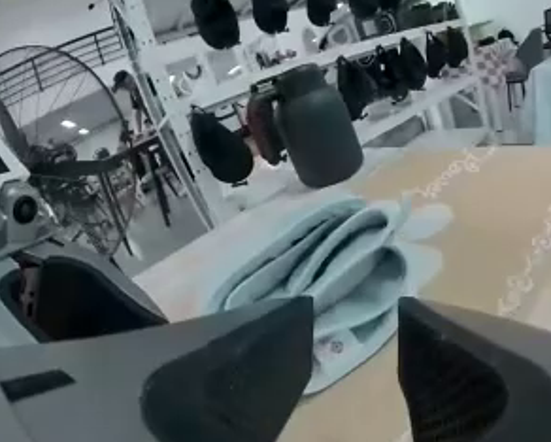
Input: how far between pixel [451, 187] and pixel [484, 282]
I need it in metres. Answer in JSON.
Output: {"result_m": 0.173}
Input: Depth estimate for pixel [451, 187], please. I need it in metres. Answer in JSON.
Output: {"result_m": 0.317}
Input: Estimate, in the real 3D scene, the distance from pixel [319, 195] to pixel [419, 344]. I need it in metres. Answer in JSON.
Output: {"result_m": 0.417}
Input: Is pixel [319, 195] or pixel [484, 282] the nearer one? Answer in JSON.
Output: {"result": "pixel [484, 282]"}
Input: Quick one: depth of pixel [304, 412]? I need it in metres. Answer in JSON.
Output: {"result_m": 0.185}
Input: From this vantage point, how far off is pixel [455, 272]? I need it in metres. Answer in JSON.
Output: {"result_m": 0.212}
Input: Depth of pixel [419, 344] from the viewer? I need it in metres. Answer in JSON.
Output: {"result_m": 0.087}
